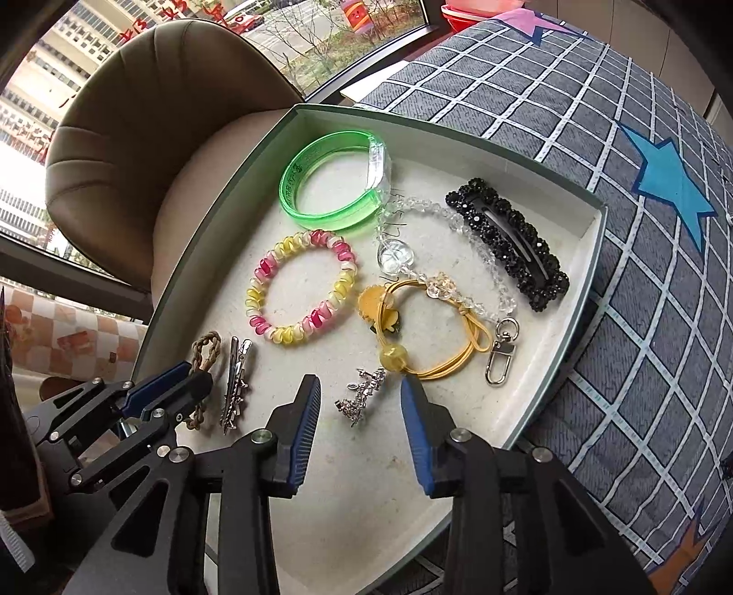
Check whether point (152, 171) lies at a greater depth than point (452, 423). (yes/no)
Yes
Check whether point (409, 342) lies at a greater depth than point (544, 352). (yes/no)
Yes
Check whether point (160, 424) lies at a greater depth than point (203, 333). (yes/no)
No
